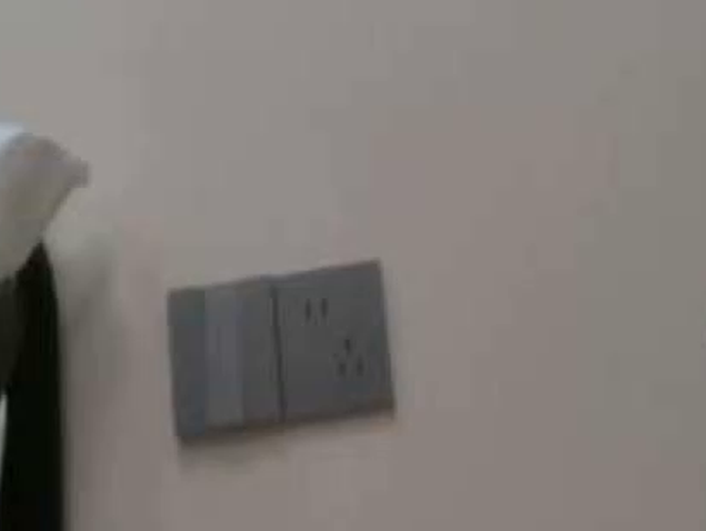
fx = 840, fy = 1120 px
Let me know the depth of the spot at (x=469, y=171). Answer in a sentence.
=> The estimated depth of the spot at (x=469, y=171) from the camera is 69.8 centimetres.
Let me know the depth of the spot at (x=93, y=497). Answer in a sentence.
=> The estimated depth of the spot at (x=93, y=497) from the camera is 65.1 centimetres.
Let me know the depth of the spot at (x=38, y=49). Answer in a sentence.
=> The estimated depth of the spot at (x=38, y=49) from the camera is 72.6 centimetres.
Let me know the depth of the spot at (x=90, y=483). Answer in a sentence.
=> The estimated depth of the spot at (x=90, y=483) from the camera is 65.4 centimetres.
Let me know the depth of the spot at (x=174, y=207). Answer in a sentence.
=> The estimated depth of the spot at (x=174, y=207) from the camera is 69.8 centimetres.
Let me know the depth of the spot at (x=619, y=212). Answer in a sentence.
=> The estimated depth of the spot at (x=619, y=212) from the camera is 68.9 centimetres.
